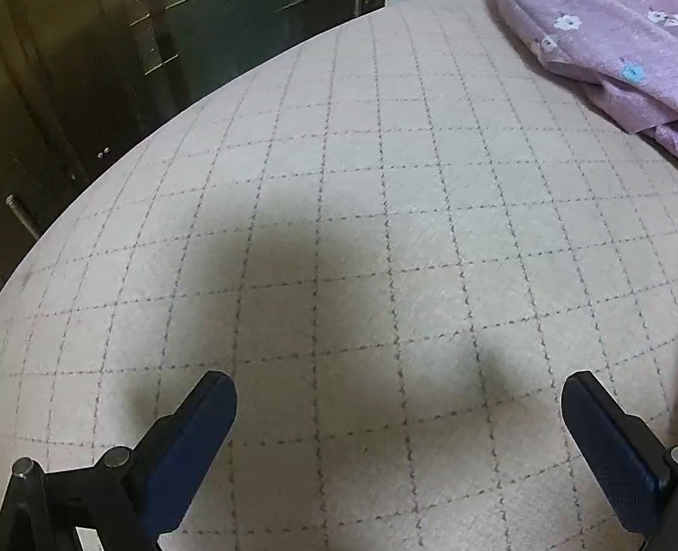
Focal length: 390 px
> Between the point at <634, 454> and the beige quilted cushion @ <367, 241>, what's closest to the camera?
The point at <634, 454>
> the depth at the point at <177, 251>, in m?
Approximately 0.197 m
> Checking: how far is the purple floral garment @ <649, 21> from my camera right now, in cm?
Approximately 18.7 cm
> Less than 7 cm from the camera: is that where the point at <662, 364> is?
No
